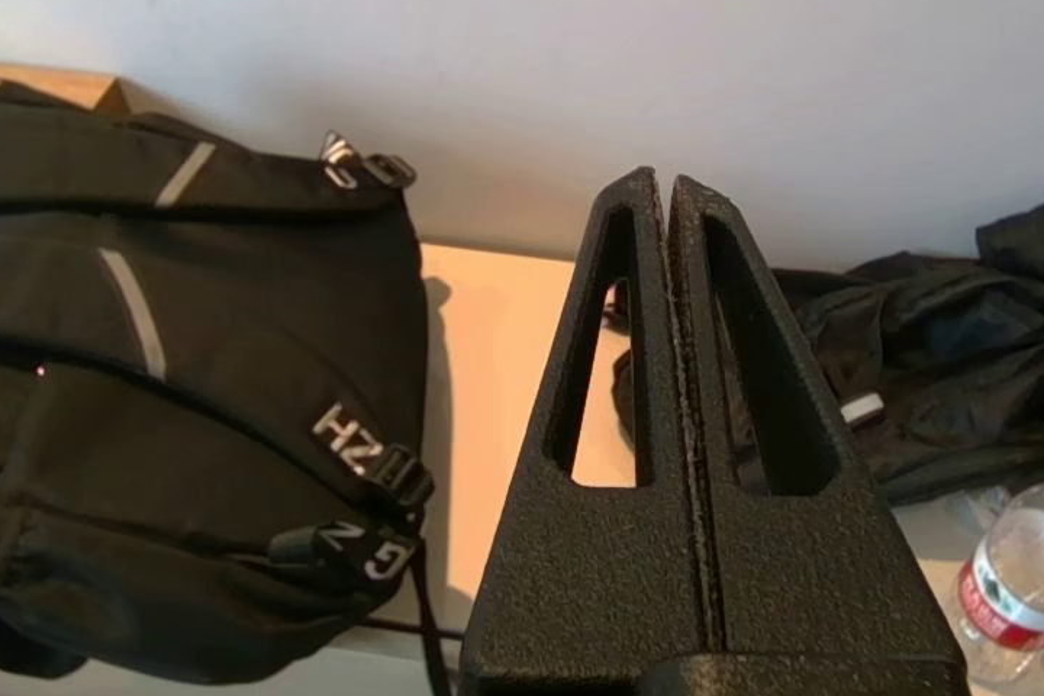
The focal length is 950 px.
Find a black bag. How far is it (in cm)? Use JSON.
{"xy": [41, 340], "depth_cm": 45.7}
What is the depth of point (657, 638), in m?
0.070
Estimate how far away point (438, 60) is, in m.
0.700
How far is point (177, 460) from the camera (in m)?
0.474
